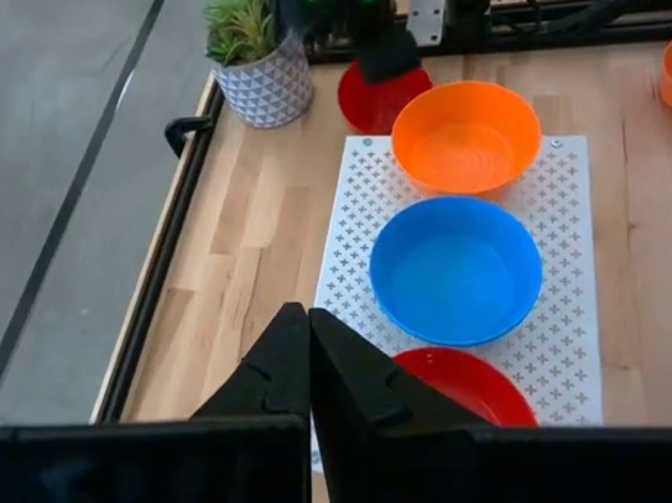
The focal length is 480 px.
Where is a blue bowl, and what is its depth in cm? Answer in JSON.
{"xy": [456, 261], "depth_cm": 38.9}
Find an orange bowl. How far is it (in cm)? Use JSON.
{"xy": [467, 129], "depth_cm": 44.6}
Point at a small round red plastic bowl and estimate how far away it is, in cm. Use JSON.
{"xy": [458, 373], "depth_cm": 32.9}
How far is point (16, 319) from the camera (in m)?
1.801
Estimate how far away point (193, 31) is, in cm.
236.5
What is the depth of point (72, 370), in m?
1.624
